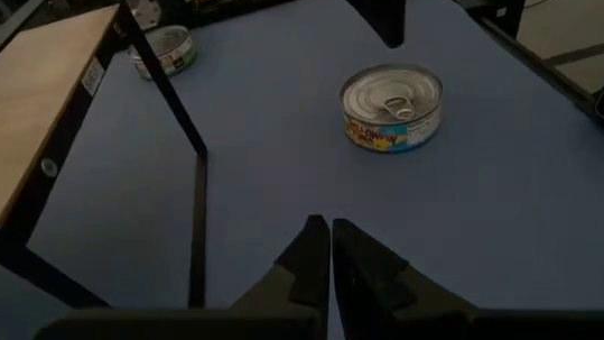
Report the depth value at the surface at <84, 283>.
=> 10.8 inches
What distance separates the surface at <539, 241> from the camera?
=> 8.9 inches
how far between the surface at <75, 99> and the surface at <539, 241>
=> 10.8 inches
